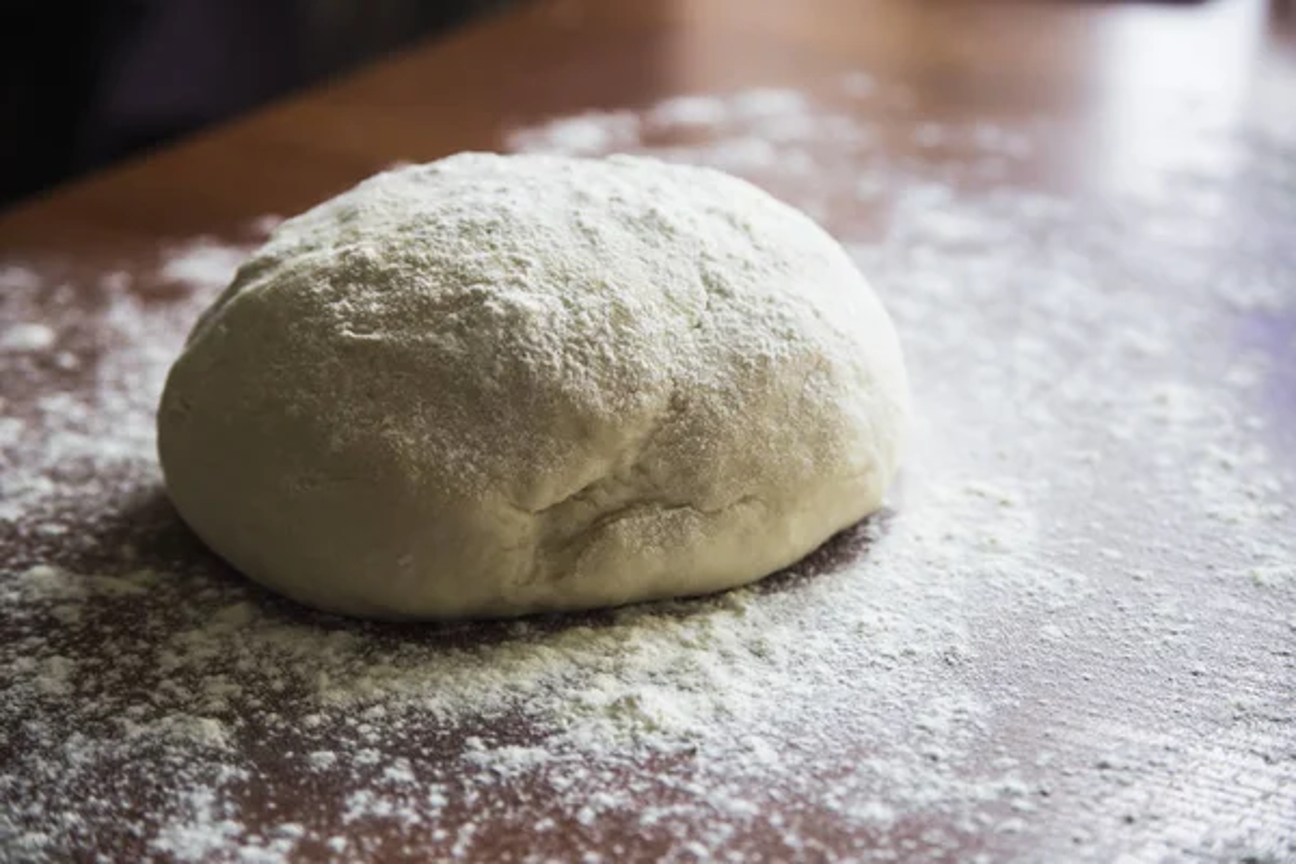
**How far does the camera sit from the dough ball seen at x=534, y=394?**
The camera is 57.8cm from the dough ball seen at x=534, y=394.

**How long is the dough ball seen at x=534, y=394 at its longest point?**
19.0cm end to end.

